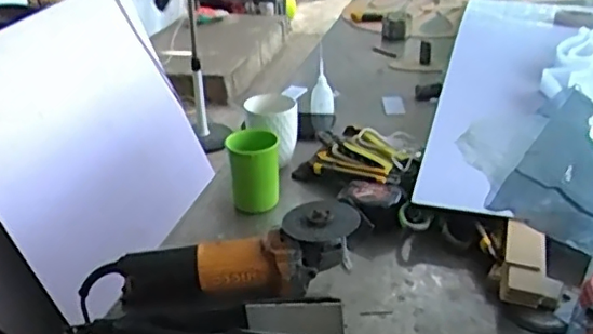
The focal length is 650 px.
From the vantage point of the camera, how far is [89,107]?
174.5 cm

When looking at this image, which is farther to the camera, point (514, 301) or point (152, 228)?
point (152, 228)

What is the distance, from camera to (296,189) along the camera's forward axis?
99.7 centimetres

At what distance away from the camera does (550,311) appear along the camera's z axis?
0.733 m

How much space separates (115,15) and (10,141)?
1.921ft

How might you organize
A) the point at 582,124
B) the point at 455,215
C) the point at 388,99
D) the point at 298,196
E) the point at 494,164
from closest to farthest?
the point at 582,124 < the point at 494,164 < the point at 455,215 < the point at 298,196 < the point at 388,99

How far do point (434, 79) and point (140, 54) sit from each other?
1005 millimetres

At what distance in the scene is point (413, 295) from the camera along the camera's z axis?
76.6 centimetres

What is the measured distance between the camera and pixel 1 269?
1.399 m

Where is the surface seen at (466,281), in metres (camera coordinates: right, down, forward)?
(0.204, 0.138, 0.790)

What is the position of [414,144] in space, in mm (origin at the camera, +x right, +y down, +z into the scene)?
(188, -36, 1035)

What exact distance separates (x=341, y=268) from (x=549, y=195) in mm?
263

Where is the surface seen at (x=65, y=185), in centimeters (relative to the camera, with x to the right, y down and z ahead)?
(-57.0, 4.5, 158.1)

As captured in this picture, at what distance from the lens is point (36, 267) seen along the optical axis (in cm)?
142.2

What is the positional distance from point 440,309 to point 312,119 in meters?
0.522

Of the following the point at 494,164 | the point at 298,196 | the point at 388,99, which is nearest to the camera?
the point at 494,164

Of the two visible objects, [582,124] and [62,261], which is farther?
[62,261]

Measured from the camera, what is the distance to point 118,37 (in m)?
1.886

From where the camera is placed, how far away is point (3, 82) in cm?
145.6

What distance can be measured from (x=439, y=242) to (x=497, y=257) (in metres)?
0.079

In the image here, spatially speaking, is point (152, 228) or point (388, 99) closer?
point (388, 99)

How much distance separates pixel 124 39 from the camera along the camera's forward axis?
1903mm

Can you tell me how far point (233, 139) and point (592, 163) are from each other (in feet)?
1.524
